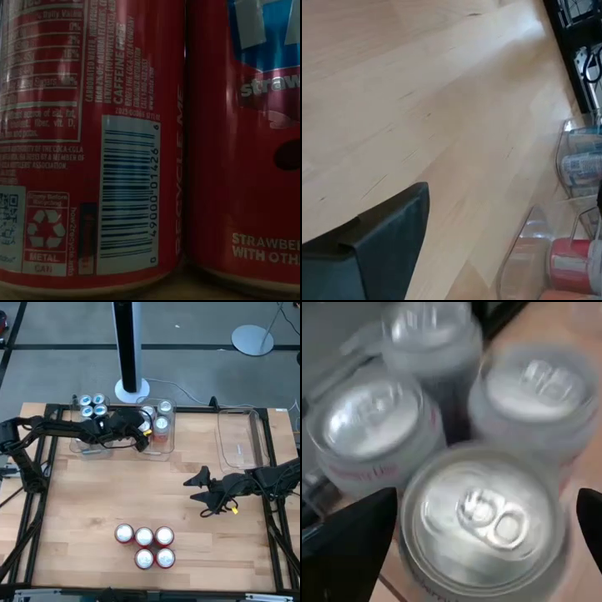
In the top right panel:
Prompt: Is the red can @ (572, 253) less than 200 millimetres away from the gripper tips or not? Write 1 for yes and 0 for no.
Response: 0

